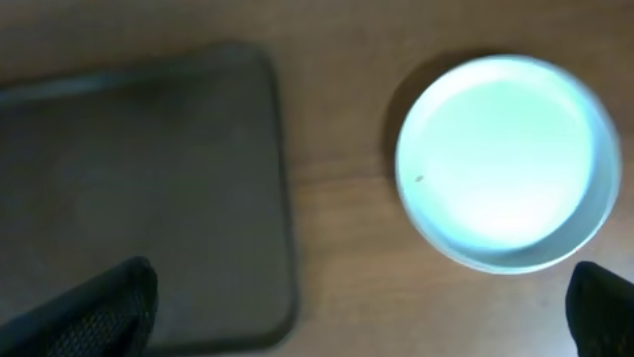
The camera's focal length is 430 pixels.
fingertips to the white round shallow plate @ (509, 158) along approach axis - 11 inches
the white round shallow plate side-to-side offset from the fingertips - Right 5 inches
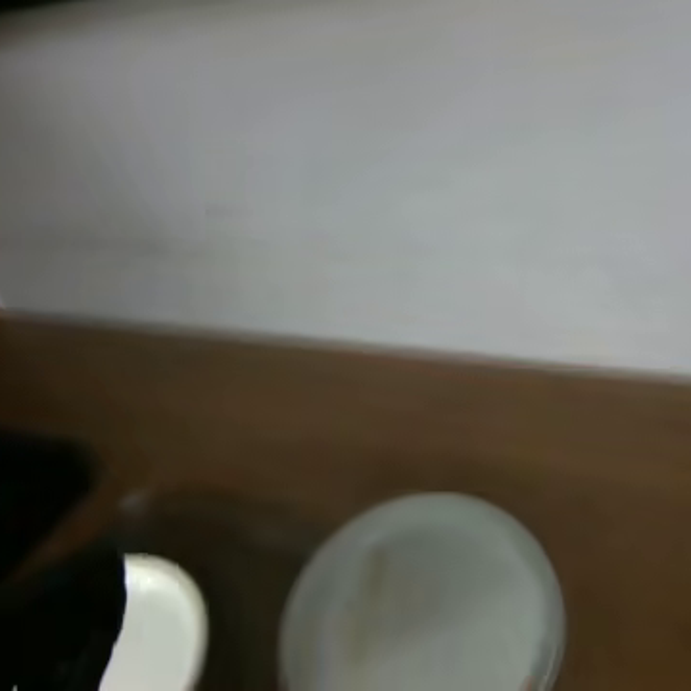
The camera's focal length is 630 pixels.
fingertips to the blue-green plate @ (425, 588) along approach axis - 10 inches
